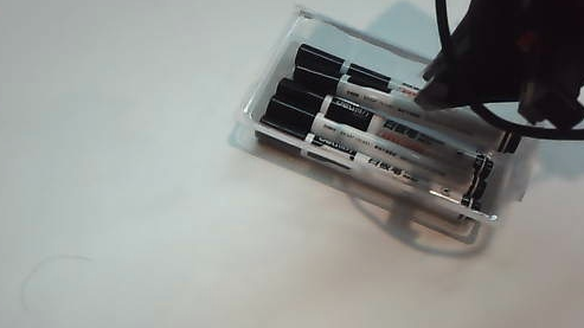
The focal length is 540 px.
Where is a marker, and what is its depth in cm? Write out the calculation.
Location: (466, 162)
Opposite edges: (277, 88), (489, 171)
Apparent size = √((489 - 277)² + (171 - 88)²) = 228 px
True size ≈ 14.1 cm
Depth = focal length × true size / apparent size = 540 × 14.1 / 228 = 33.4 cm
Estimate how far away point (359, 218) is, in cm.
32.8
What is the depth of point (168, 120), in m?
0.347
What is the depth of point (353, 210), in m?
0.330
